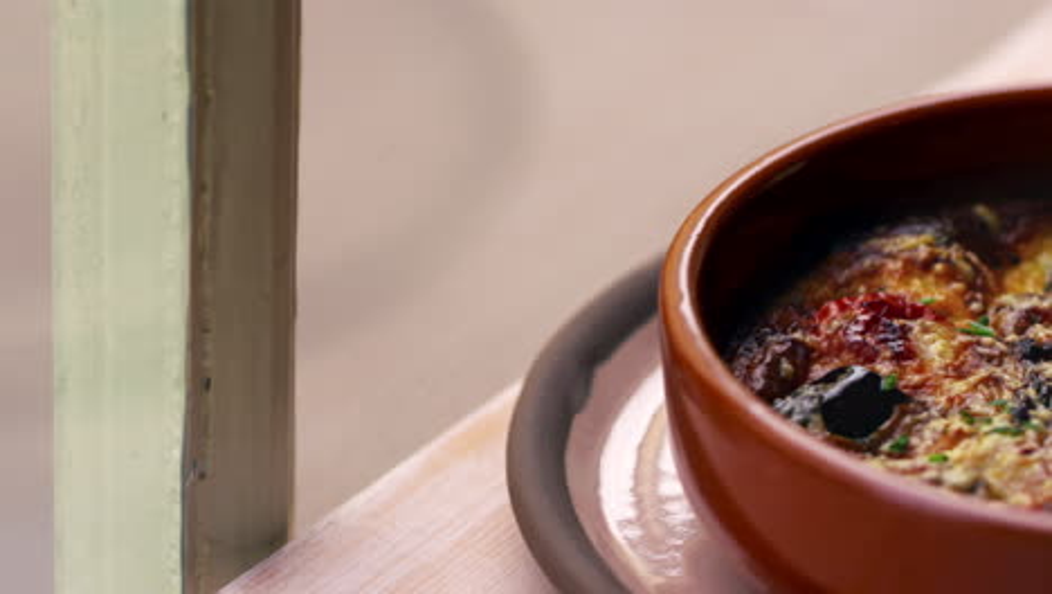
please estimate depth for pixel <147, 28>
Around 13.9 inches.

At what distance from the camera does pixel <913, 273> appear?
Looks like 16.0 inches.

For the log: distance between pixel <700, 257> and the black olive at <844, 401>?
Just about 1.5 inches.

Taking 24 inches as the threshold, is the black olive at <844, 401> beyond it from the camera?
no

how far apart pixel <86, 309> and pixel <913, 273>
It comes to 6.2 inches.

